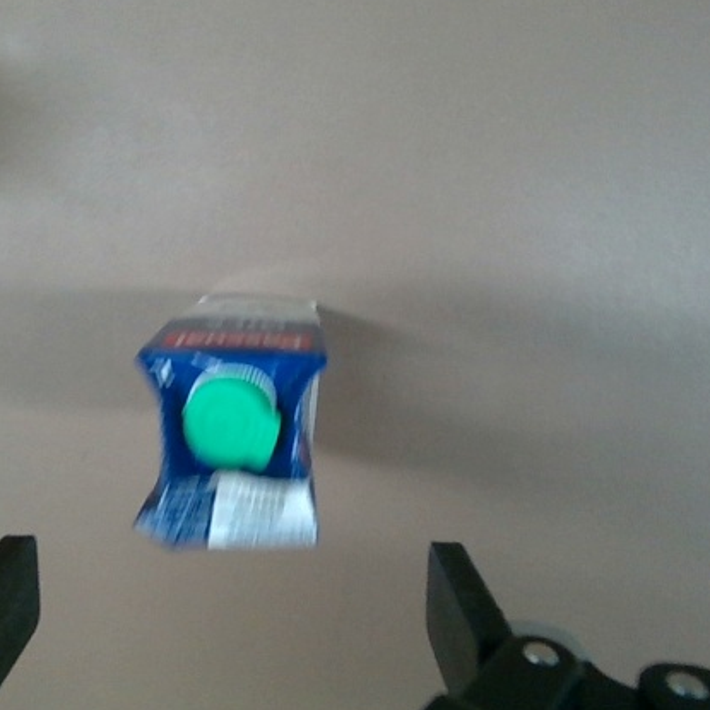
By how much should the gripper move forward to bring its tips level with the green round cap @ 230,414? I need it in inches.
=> Roughly 2.8in
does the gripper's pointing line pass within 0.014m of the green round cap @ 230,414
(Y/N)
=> N
